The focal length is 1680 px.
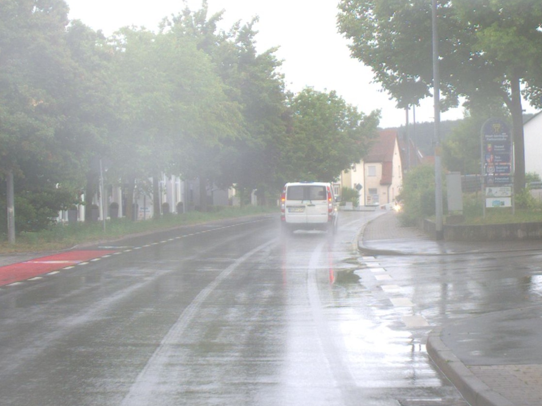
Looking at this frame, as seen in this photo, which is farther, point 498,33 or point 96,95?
point 96,95

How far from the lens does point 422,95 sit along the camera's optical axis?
44.9m

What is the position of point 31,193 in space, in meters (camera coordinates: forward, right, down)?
(45.48, -6.50, -0.26)

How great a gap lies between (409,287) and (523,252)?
33.1 ft

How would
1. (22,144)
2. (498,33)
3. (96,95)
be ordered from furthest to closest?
1. (96,95)
2. (22,144)
3. (498,33)

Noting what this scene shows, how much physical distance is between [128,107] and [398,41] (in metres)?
8.35

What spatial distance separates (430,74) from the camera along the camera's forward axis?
147 ft

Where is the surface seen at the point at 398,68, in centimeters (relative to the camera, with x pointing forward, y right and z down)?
(4387, 331, -346)

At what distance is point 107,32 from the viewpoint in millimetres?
47175

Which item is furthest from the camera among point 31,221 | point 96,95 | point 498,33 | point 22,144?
point 31,221

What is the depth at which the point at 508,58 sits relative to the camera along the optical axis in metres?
43.8

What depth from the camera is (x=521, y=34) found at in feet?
125

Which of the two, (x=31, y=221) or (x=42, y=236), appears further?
(x=31, y=221)

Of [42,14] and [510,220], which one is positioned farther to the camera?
[42,14]

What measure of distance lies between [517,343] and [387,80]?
30.0 m

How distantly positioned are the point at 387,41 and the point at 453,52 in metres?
2.41

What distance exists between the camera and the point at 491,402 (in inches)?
462

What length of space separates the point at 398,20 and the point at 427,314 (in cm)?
2354

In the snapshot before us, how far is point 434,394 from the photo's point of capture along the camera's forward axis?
12792mm

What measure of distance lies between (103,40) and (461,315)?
3011 centimetres

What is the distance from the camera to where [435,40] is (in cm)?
4301

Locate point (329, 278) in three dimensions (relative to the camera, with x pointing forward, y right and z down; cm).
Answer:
(5725, 199, 255)

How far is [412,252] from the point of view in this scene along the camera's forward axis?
1504 inches
